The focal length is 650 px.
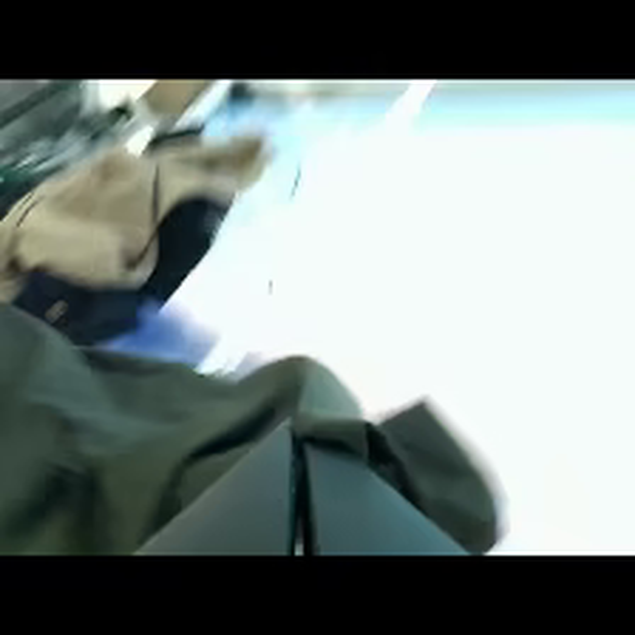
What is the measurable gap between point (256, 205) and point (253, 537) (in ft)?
3.280

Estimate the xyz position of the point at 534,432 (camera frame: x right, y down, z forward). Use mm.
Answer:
(259, 80, 654)

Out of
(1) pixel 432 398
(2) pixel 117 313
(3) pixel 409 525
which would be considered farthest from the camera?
(2) pixel 117 313

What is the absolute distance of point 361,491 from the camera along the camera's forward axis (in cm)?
12.1

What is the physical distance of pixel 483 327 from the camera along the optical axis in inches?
29.78

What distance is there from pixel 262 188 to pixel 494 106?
38.9 cm

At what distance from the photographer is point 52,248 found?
39.11 inches

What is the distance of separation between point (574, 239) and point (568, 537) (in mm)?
384

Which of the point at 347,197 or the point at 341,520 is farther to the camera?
the point at 347,197

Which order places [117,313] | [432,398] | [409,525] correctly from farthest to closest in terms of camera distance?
1. [117,313]
2. [432,398]
3. [409,525]

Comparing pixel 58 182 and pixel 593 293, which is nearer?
pixel 593 293

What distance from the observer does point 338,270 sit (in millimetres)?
902

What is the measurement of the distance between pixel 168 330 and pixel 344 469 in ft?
2.745

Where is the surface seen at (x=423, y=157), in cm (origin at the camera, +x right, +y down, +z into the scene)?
(22.7, -30.1, 100.4)

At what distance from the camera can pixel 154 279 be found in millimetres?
1014

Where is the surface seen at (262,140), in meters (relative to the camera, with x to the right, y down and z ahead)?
(-0.025, -0.379, 1.159)

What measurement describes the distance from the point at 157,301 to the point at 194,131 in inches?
16.83

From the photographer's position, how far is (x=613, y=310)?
2.329 ft

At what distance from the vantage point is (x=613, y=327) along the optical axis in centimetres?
69.7

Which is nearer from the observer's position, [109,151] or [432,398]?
[432,398]

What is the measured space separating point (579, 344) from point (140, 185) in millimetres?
674

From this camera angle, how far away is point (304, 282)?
910mm

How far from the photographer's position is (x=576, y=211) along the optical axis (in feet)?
2.703
